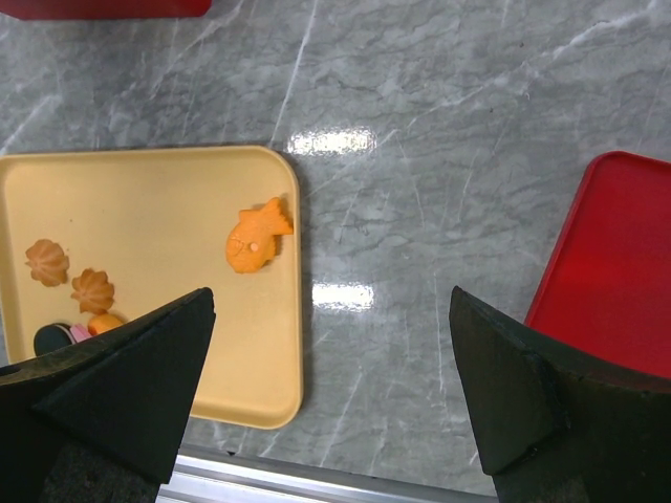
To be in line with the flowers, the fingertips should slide 26.3 centimeters left.
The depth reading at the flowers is 36.8 centimeters.
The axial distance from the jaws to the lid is 7.2 centimeters.
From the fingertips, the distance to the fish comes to 16.3 centimeters.
